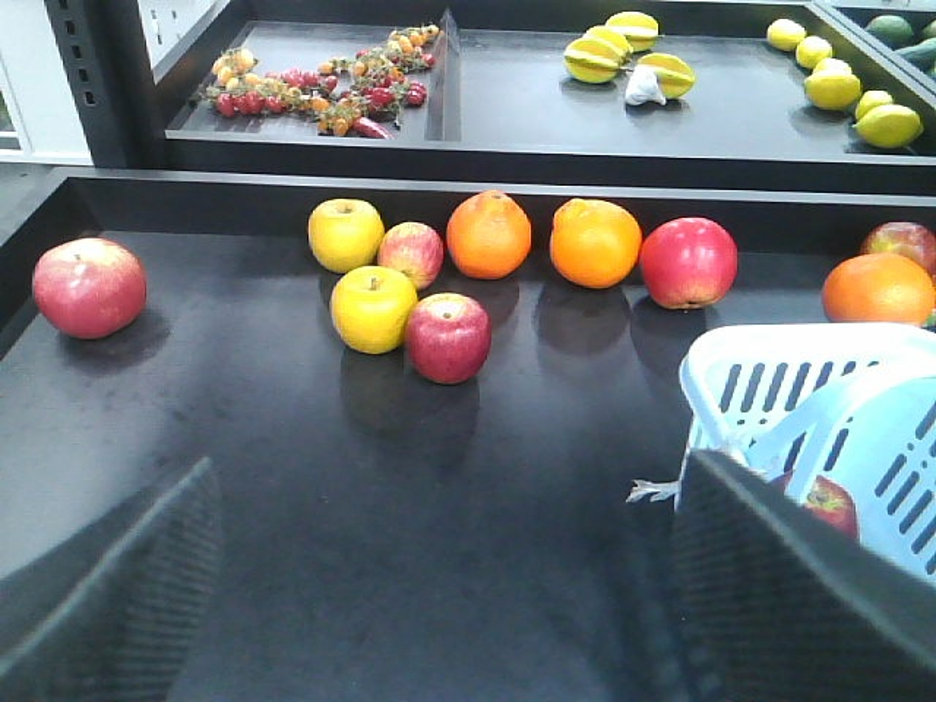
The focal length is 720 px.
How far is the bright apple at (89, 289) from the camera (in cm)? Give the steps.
True size ≈ 9.1 cm
Endpoints: (89, 237), (89, 338)
Size in pixels = 338 - 237 = 101 px
Depth = focal length × true size / size in pixels = 720 × 9.1 / 101 = 64.9 cm
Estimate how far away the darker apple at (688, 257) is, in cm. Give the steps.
True size ≈ 8.9 cm
Endpoints: (688, 217), (688, 307)
Size in pixels = 307 - 217 = 90 px
Depth = focal length × true size / size in pixels = 720 × 8.9 / 90 = 71.2 cm
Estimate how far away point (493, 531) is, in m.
0.522
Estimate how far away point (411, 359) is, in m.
0.636
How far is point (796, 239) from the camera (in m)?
0.827
